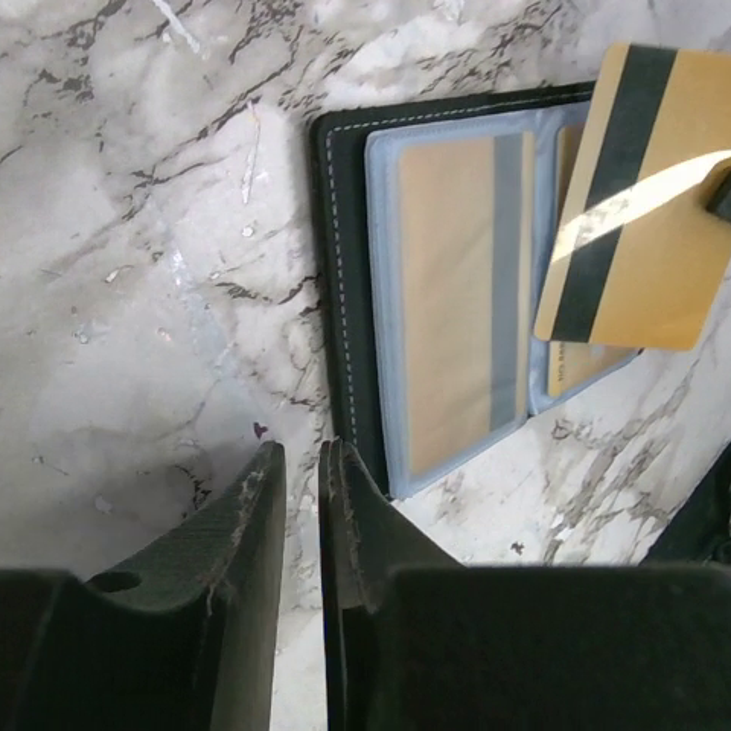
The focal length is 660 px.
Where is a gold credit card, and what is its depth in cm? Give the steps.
Location: (695, 107)
Opposite edges: (626, 345), (710, 54)
Size in the image = sqrt((710 - 626)^2 + (345 - 54)^2) = 303 px
Real size ≈ 8.4 cm
Depth = focal length * real size / size in the image = 660 * 8.4 / 303 = 18.3 cm
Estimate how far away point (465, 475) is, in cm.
21.5
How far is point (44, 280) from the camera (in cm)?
11.8
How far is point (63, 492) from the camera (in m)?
0.13
